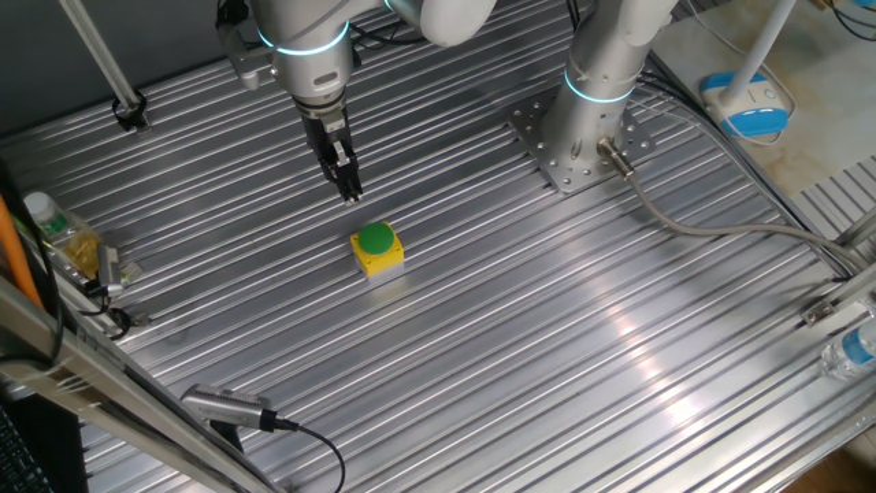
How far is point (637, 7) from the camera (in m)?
0.888
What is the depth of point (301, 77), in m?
0.715
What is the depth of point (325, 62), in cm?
70.7
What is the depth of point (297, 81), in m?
0.722
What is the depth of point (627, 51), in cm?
98.2
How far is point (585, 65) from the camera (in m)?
1.036
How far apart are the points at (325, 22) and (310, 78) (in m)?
0.078
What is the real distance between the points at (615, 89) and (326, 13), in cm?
58.1
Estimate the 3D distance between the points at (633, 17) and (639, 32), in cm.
4.7
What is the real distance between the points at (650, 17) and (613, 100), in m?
0.183
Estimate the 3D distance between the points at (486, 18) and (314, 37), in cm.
18.3
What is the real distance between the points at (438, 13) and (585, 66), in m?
0.490
